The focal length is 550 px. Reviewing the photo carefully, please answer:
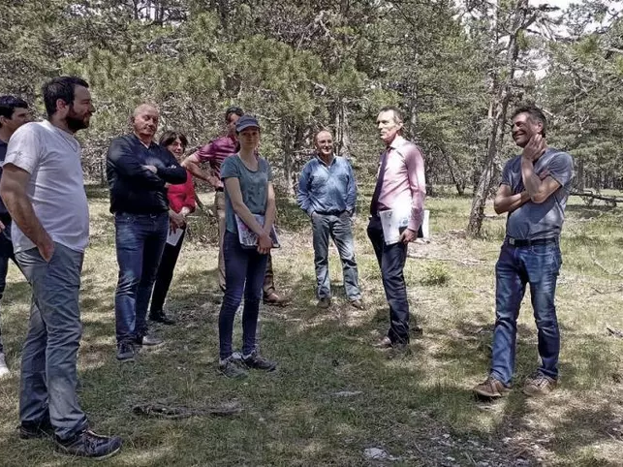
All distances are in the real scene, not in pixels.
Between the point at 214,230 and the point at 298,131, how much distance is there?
277 cm

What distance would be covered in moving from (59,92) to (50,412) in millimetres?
1626

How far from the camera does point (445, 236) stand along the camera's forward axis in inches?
443

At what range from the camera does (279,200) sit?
12888 mm

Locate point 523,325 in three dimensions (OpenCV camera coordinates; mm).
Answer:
(2045, 884, 5381)

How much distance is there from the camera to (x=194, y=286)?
671 centimetres

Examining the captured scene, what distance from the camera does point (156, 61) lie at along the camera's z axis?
887 centimetres

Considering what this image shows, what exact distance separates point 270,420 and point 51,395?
1241 mm

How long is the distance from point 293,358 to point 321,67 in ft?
19.8

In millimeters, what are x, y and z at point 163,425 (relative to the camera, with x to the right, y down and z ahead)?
(-844, 1095, 3101)

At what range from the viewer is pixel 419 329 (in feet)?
17.0

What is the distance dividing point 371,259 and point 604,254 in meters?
4.60

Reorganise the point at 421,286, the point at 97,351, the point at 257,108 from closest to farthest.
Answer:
the point at 97,351
the point at 421,286
the point at 257,108

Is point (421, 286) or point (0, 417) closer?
point (0, 417)

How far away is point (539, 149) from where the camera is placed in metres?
3.63

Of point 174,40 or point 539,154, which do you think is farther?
point 174,40

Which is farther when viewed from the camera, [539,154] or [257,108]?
[257,108]

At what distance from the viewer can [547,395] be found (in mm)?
3756

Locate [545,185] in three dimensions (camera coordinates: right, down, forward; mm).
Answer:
(1463, -301, 3501)

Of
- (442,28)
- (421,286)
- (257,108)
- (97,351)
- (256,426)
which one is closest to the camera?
(256,426)

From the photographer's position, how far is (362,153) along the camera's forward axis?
15.3 m

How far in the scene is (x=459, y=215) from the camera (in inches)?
652

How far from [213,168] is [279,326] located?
1.76m
